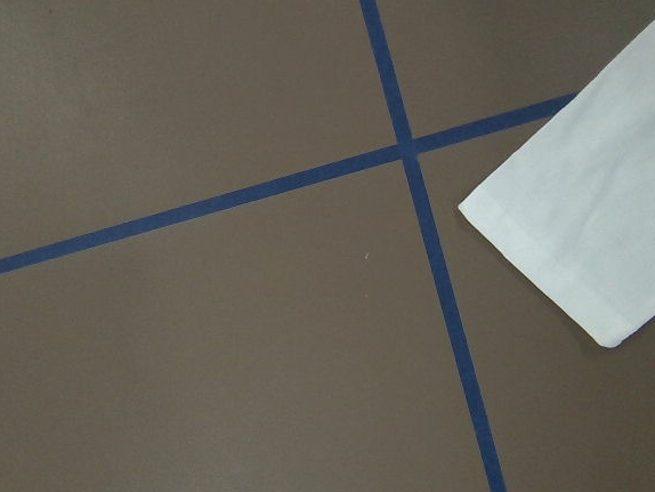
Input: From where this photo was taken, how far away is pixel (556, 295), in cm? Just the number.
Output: 32.9
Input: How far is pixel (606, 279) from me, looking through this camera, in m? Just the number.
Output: 0.325
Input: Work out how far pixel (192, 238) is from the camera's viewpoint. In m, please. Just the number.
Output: 0.358
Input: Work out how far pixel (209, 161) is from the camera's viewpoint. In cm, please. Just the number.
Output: 35.4
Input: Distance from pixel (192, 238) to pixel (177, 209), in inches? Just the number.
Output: 0.8
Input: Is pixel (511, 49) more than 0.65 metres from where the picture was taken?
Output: no
